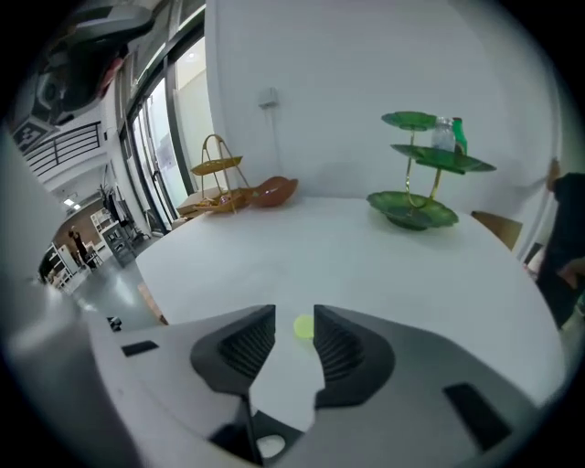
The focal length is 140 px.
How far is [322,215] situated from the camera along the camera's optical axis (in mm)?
416

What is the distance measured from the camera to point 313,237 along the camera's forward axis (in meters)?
0.320

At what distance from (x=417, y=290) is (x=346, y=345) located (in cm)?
18.4

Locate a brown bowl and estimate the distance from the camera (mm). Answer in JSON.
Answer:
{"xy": [274, 191], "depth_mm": 459}

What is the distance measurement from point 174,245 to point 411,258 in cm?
65.6

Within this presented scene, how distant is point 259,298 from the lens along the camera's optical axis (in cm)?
19.8

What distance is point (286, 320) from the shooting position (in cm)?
16.3

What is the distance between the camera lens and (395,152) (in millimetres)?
456

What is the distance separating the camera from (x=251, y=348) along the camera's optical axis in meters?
0.068

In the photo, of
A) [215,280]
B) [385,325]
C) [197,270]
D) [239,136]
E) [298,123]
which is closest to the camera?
[385,325]

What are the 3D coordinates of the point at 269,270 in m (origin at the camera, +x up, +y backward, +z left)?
(-0.061, -0.248, 0.044)

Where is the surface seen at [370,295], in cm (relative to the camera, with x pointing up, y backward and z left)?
(-8.3, -17.2, -10.9)

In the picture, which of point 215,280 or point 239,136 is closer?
point 215,280

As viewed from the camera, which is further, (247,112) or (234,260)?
(247,112)

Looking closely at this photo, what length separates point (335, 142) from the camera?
1.729 ft

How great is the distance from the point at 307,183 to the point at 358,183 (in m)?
0.248

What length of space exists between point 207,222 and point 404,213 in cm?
68.4

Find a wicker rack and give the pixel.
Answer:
[219, 178]

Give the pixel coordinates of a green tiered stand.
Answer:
(420,206)

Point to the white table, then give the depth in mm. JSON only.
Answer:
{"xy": [366, 265], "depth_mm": 220}

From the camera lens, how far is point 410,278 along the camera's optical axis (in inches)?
6.97
